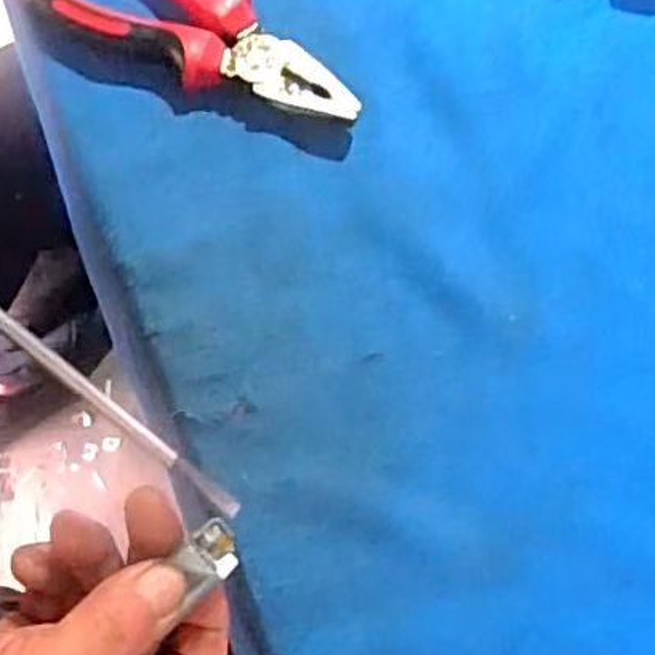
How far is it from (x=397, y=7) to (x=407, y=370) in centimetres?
15.8

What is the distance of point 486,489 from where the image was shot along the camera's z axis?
14.01 inches

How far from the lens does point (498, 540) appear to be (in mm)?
351

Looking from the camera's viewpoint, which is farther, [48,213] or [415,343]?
[48,213]

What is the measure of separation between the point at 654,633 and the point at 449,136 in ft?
0.689

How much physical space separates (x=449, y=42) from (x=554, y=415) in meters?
0.164

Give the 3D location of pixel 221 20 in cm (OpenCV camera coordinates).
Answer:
(-4.4, -12.5, 37.0)

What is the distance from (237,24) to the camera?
0.371 meters

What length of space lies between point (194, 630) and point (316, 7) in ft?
0.860

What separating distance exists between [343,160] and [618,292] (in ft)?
0.407

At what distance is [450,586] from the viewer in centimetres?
34.4

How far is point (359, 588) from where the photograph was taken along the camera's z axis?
1.114 ft

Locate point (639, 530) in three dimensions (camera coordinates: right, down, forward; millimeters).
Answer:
(117, 78, 360)

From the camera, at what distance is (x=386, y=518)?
0.347 m

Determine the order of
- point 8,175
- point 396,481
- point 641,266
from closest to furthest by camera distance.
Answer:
point 396,481 < point 641,266 < point 8,175

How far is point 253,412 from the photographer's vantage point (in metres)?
0.349

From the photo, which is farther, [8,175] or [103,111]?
[8,175]

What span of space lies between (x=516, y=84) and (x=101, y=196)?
7.17 inches

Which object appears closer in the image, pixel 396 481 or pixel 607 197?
pixel 396 481

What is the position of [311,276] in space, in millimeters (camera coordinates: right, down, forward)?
(-7, -20, 366)

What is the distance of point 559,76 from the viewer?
0.407 metres

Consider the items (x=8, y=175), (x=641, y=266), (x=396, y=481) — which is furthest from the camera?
(x=8, y=175)

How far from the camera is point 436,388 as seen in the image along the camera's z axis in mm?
365
